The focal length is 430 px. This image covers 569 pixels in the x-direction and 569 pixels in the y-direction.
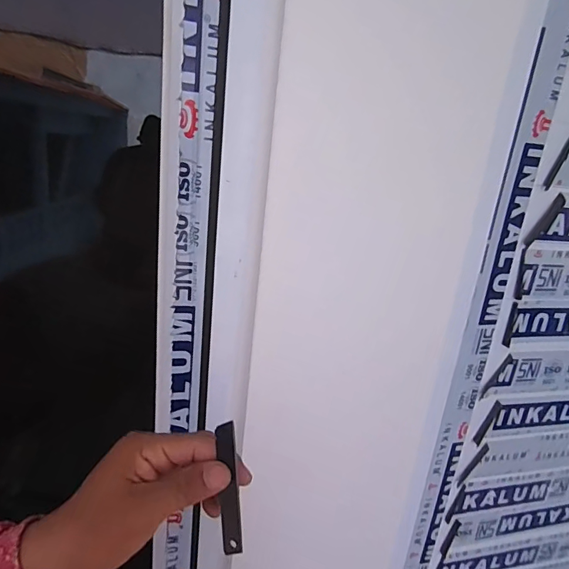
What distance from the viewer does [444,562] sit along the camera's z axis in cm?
72.3

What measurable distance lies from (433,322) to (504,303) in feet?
0.450

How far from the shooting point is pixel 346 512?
0.600m

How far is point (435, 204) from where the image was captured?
48.3 cm

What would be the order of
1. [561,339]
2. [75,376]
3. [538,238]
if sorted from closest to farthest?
[538,238] < [561,339] < [75,376]

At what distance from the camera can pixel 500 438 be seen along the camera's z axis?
669 mm

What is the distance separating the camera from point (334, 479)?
1.993 ft

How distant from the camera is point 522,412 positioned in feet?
2.182

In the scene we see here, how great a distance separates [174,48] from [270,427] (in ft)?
1.647

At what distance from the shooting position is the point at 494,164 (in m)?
0.441

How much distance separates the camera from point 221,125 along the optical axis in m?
0.376

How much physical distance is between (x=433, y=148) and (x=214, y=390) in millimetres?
351

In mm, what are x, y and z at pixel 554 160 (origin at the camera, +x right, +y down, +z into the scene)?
(328, -151, 529)

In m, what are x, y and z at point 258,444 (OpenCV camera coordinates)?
(-0.040, 0.240, 0.647)

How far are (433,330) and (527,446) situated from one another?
0.350 m

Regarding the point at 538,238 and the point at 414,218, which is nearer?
the point at 414,218

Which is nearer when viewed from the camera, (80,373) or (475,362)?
(475,362)

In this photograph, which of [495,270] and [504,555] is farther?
[504,555]

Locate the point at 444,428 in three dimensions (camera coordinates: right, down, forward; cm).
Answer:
(22.8, 20.5, 61.9)

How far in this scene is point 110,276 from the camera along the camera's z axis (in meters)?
0.791

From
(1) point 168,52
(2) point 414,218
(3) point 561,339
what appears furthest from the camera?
(3) point 561,339

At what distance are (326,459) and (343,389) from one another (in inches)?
4.27

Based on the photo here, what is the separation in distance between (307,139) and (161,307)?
0.280m
